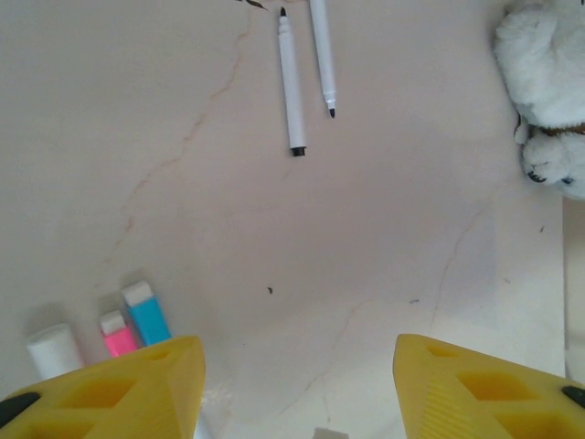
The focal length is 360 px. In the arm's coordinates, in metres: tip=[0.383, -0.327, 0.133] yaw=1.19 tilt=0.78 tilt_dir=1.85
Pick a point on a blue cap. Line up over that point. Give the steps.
Blue cap: at (146, 315)
Where the gripper would land: (164, 289)
Offset right in the image: about -0.012 m
Offset up in the image: about -0.009 m
Image right, in the arm's axes = (cos(yaw), sin(yaw)) = (cos(1.19), sin(1.19)) = (0.372, 0.928)
Image up, in the arm's axes = (-sin(yaw), cos(yaw)) = (-0.928, 0.372)
Move = offset right * image right + offset up * image up = -0.012 * (0.372, 0.928) + (-0.009) * (-0.928, 0.372) = (0.004, -0.014) m
New position = tip + move = (0.383, -0.327) + (0.004, -0.014) = (0.387, -0.341) m
Distance to move = sqrt(0.004^2 + (-0.014)^2) = 0.015 m
Lined up before moving (within 0.02 m)? 0.015 < 0.02, so yes
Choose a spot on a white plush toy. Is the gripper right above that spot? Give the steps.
White plush toy: at (548, 82)
Where the gripper would land: (164, 289)
Offset right in the image: about 0.362 m
Offset up in the image: about 0.166 m
Image right, in the arm's axes = (cos(yaw), sin(yaw)) = (cos(1.19), sin(1.19)) = (0.372, 0.928)
Image up, in the arm's axes = (-sin(yaw), cos(yaw)) = (-0.928, 0.372)
Move = offset right * image right + offset up * image up = 0.362 * (0.372, 0.928) + 0.166 * (-0.928, 0.372) = (-0.019, 0.398) m
New position = tip + move = (0.383, -0.327) + (-0.019, 0.398) = (0.364, 0.071) m
Distance to move = sqrt((-0.019)^2 + 0.398^2) = 0.398 m
Lined up (within 0.02 m)? 0.398 >= 0.02, so no
